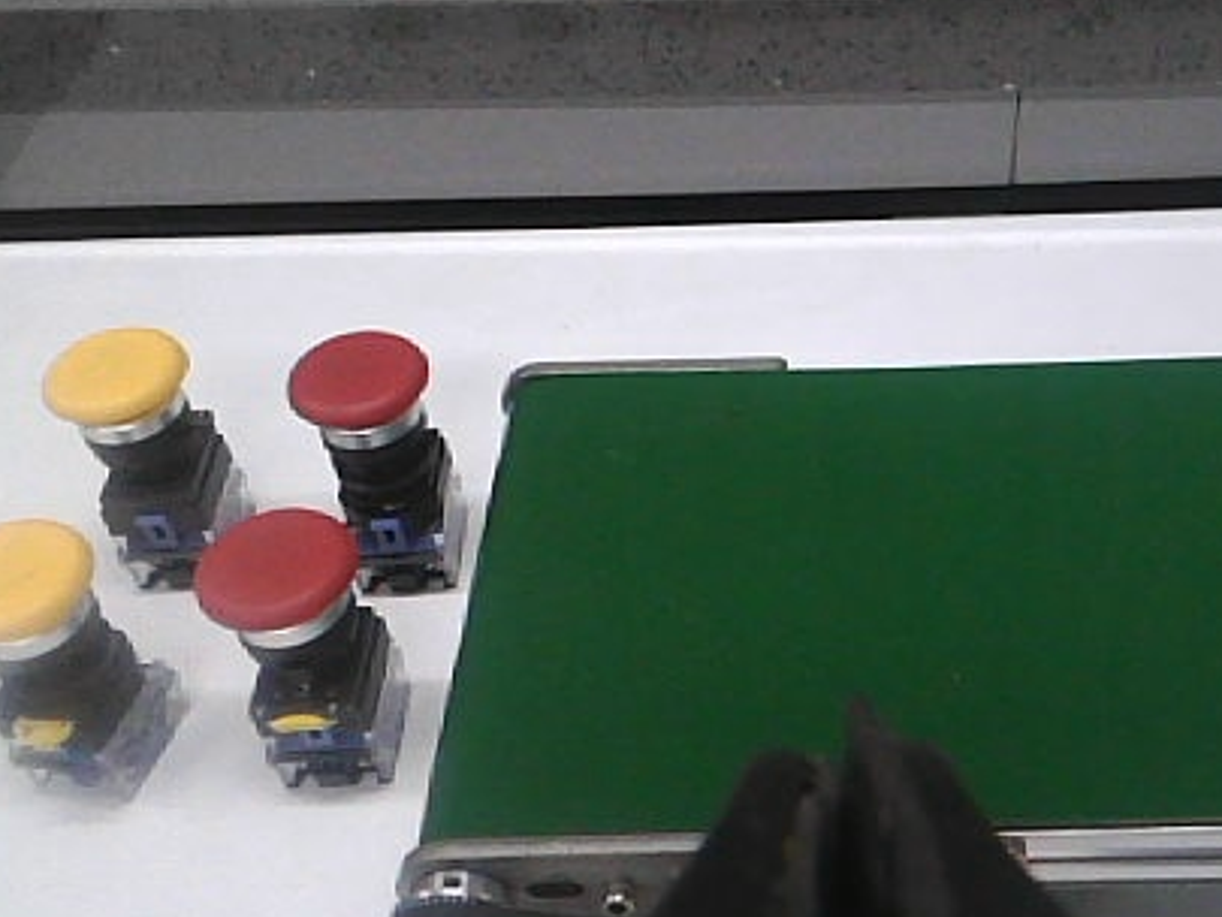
Determine the physical width of the red button at pixel [357, 381]. Tell me briefly.
About 3.8 cm.

Please estimate how far the red button at pixel [357, 381] lies from the yellow button at pixel [16, 583]. Tell me briefly.
Straight line: 9.8 cm.

Compute the depth of the yellow button at pixel [16, 583] in camera coordinates. Tell me briefly.
Roughly 36.1 cm.

How far away does the red button at pixel [357, 381] sit from the point where this was shot? Tell me briefly.
Looks like 41.0 cm.

